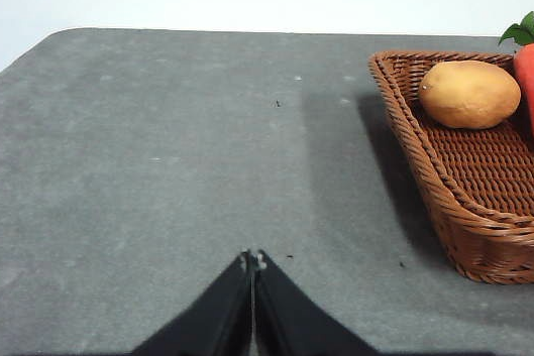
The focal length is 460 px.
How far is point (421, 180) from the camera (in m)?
0.283
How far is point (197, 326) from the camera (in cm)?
8.7
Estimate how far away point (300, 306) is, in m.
0.095
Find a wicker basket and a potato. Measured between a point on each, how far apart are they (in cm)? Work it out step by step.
Wicker basket: pixel (495, 198), depth ≈ 34.0 cm
Potato: pixel (470, 94), depth ≈ 39.5 cm
Offset across the image ≈ 8.7 cm
Depth offset = 39.5 - 34.0 = 5.5 cm
Total distance = sqrt(offset across the image^2 + depth offset^2) = sqrt(8.7^2 + 5.5^2) = 10.3 cm
